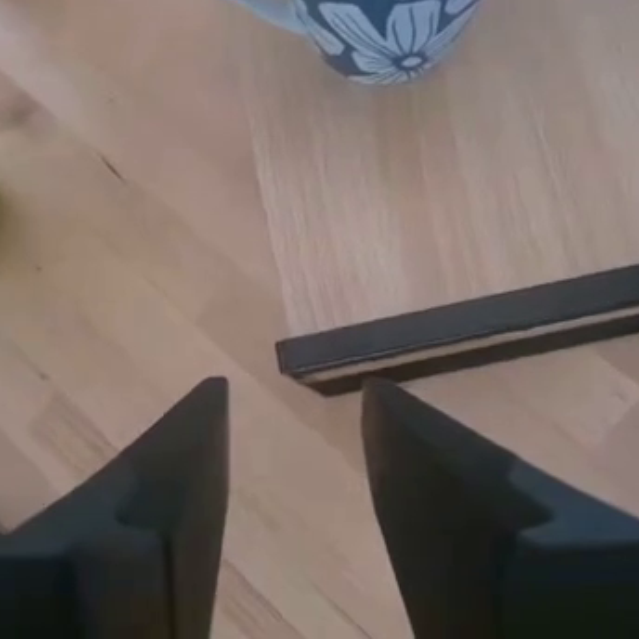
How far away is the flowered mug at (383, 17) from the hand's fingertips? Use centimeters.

14.4 cm

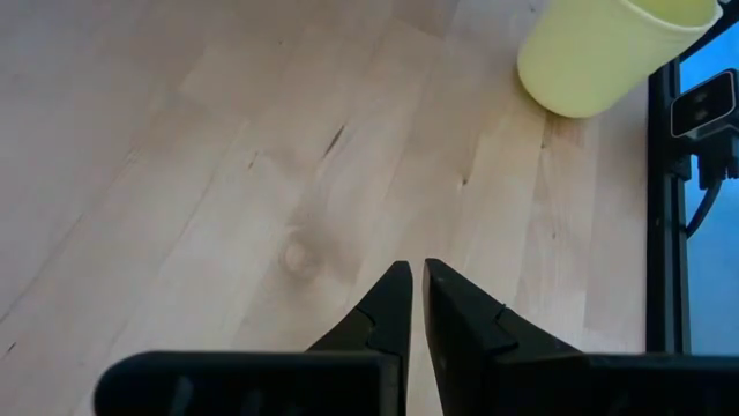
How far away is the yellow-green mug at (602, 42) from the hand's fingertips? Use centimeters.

20.7 cm

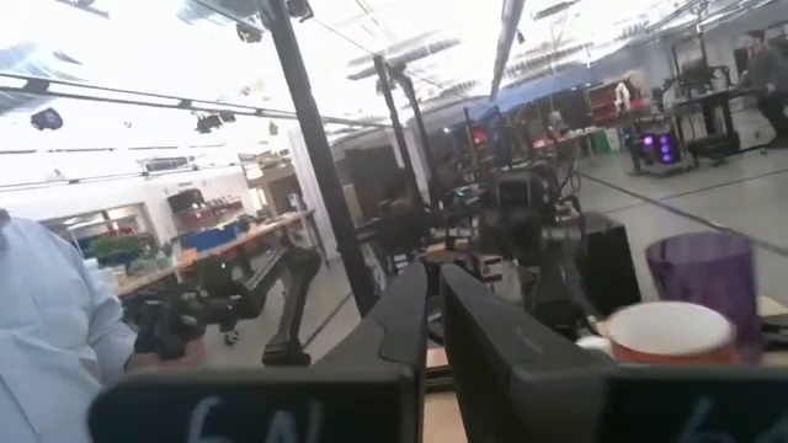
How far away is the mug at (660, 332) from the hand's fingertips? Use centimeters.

33.2 cm

